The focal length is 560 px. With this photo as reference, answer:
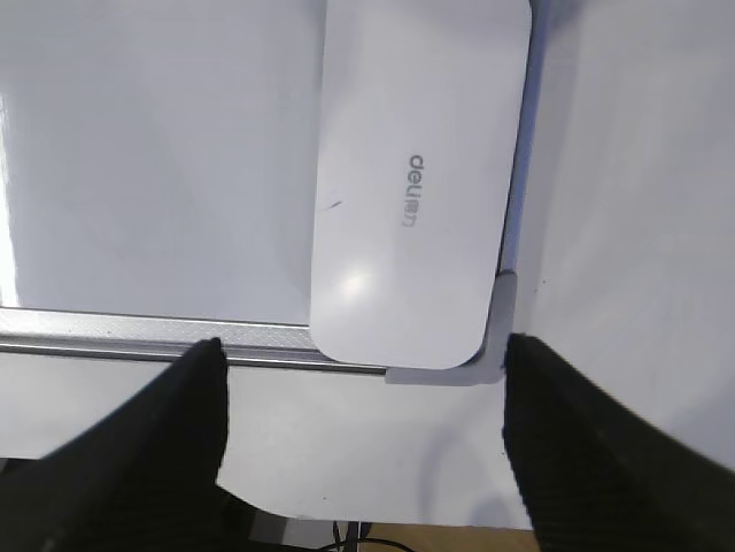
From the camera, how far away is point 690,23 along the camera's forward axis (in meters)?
0.204

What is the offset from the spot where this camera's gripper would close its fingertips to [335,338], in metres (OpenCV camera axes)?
(-0.011, 0.003, 0.072)

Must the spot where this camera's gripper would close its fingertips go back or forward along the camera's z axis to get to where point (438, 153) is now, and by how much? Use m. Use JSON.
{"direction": "forward", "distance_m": 0.051}

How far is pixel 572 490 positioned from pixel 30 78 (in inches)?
8.68

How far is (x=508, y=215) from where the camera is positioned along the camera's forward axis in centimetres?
20.7

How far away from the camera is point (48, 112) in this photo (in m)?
0.211

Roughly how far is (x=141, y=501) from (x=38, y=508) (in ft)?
0.053

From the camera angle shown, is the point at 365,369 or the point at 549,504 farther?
the point at 365,369

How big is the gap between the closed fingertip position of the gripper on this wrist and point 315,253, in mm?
68

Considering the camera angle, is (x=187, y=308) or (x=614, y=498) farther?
(x=187, y=308)

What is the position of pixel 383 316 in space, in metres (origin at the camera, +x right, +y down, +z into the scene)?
(0.004, 0.021, 0.190)

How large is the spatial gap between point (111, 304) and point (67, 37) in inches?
4.01

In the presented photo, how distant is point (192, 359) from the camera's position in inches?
4.15

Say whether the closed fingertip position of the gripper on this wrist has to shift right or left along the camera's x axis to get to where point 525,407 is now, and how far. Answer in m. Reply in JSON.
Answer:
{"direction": "right", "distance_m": 0.030}

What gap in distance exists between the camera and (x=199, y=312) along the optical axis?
232mm

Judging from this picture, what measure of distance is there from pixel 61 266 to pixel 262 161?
0.301ft

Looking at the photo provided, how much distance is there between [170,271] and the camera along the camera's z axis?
227 millimetres

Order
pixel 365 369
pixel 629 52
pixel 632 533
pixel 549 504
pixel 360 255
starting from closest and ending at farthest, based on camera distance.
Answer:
pixel 632 533 < pixel 549 504 < pixel 360 255 < pixel 629 52 < pixel 365 369

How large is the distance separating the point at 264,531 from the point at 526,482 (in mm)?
204

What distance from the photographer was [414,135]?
6.73 inches

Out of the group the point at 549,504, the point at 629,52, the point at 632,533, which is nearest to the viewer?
the point at 632,533

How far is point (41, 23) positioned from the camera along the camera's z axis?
20.3 cm

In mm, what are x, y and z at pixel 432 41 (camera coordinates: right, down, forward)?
(18, -63, 166)

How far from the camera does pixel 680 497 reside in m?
0.066

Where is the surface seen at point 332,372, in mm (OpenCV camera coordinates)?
(-15, 48, 230)

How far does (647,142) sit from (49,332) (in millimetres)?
249

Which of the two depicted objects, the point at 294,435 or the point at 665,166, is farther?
the point at 294,435
